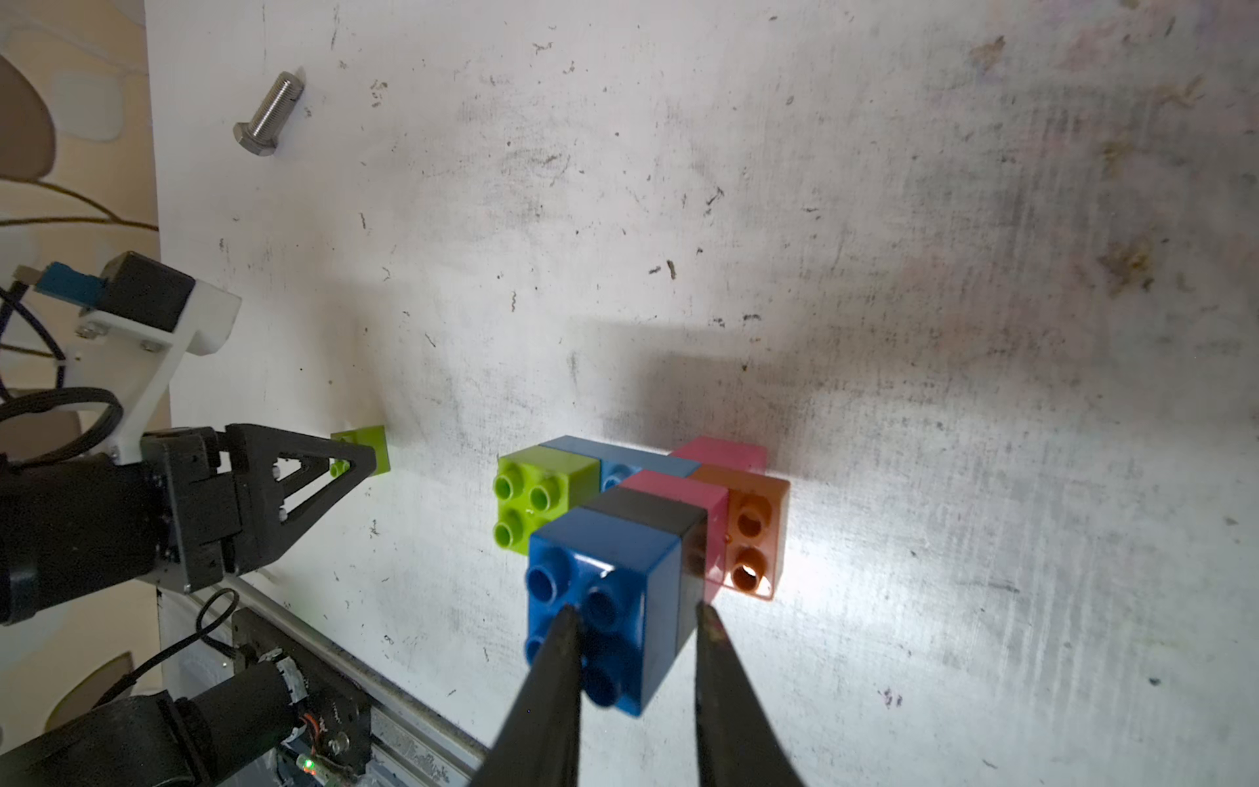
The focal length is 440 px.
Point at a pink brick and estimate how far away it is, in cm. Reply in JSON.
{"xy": [736, 452], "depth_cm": 18.7}
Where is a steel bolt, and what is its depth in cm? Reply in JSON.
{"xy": [259, 132], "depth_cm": 33.5}
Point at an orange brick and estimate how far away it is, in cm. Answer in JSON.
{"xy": [758, 493], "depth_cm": 15.0}
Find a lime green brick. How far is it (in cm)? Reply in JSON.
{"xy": [544, 482], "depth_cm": 16.4}
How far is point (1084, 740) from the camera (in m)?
0.152
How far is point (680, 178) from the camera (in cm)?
20.2
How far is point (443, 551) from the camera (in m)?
0.287
